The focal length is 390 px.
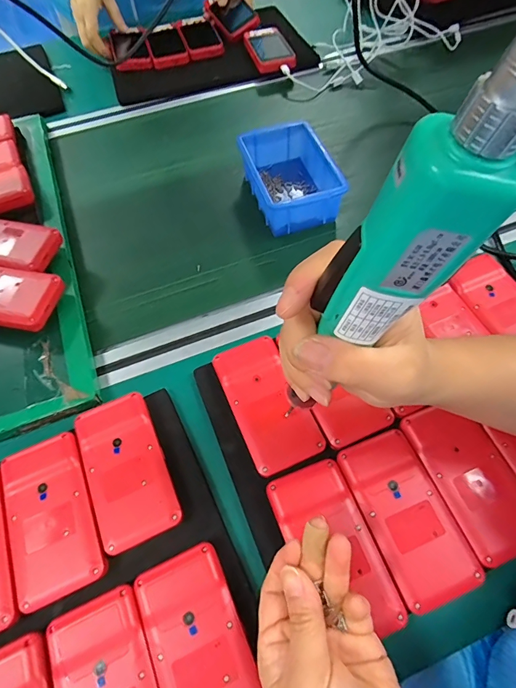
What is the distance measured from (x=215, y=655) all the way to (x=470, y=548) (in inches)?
7.77

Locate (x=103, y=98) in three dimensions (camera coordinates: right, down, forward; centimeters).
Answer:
(-26.3, -42.0, 65.9)

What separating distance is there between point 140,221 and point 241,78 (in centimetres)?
36.3

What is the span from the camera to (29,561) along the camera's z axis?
0.29 m

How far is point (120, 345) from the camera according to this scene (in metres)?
0.41

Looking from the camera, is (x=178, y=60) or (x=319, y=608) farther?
(x=178, y=60)

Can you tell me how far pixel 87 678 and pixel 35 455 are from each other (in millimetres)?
164

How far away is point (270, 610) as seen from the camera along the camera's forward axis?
0.24 m

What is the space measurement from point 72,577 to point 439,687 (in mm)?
307

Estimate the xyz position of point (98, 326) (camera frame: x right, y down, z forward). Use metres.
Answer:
(-0.176, -0.019, 0.426)

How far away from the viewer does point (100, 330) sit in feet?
1.39

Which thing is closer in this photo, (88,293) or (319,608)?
(319,608)

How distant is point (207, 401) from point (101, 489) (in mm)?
113

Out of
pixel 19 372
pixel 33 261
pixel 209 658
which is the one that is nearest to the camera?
pixel 209 658

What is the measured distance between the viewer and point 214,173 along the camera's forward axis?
1.811ft

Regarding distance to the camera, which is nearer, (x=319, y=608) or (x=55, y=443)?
(x=319, y=608)

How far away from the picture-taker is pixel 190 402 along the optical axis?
371 millimetres

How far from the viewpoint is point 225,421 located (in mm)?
346

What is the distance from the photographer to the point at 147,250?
0.48 m

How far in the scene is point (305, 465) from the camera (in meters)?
0.32

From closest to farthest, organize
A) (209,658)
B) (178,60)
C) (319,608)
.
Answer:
(319,608)
(209,658)
(178,60)

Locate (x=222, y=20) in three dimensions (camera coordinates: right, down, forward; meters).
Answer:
(-0.069, -0.636, 0.757)

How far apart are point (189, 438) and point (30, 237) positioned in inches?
11.45
